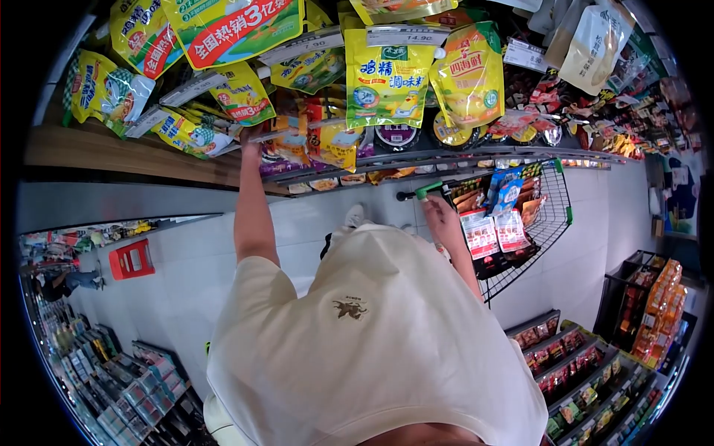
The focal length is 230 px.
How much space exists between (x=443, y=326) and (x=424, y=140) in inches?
33.24

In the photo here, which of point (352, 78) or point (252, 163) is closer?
point (352, 78)

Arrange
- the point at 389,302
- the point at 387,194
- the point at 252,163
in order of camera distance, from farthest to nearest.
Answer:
the point at 387,194
the point at 252,163
the point at 389,302

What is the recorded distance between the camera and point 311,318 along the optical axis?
209mm

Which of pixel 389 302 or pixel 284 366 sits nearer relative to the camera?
pixel 284 366

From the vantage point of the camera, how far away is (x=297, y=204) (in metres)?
1.623

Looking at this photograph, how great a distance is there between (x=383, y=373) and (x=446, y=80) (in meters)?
0.464

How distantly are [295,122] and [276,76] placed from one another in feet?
0.720

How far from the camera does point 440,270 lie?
1.138 ft

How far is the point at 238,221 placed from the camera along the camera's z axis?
0.434 metres

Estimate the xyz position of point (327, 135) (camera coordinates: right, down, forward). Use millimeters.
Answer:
(-99, -238, 549)

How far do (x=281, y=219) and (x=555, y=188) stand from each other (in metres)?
1.873

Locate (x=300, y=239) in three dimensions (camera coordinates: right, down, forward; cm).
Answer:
(-49.6, 8.2, 167.0)

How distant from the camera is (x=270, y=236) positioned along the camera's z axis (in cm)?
45.5

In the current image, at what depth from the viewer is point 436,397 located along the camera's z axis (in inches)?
5.90

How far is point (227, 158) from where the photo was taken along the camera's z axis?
65.3 cm

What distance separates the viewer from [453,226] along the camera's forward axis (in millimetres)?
493

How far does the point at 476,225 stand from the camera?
98.3 centimetres

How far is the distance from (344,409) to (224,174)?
78.5cm

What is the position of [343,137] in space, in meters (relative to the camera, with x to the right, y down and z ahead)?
(-0.058, -0.231, 0.546)

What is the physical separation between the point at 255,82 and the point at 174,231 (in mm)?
2270

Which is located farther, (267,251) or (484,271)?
(484,271)

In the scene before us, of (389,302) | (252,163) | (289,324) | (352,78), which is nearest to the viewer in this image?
(289,324)
